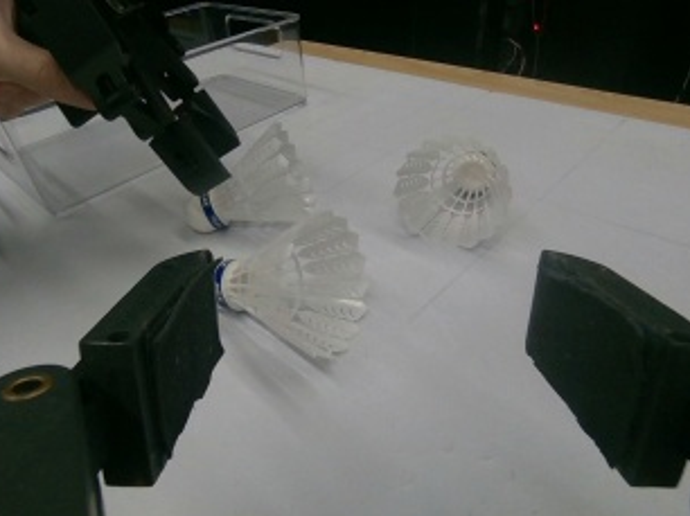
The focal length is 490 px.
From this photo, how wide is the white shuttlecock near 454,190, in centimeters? 6 cm.
